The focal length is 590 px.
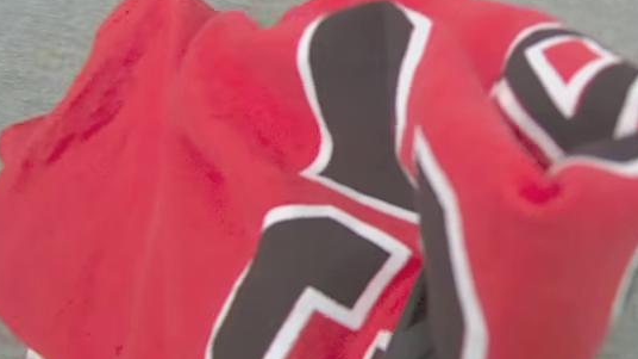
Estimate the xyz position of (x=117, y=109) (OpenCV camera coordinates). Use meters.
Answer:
(-0.060, -0.022, 0.203)

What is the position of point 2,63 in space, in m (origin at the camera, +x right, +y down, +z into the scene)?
(-0.120, -0.045, 0.266)

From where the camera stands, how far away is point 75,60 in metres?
0.260

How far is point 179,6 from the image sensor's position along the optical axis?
0.687 ft

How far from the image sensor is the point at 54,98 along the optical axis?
0.254 meters

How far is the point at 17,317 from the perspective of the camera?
19.7 cm

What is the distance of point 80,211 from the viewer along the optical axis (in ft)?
0.646

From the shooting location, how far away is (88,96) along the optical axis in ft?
0.679

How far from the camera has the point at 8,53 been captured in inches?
10.53

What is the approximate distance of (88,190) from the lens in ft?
0.649

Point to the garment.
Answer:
(195,175)
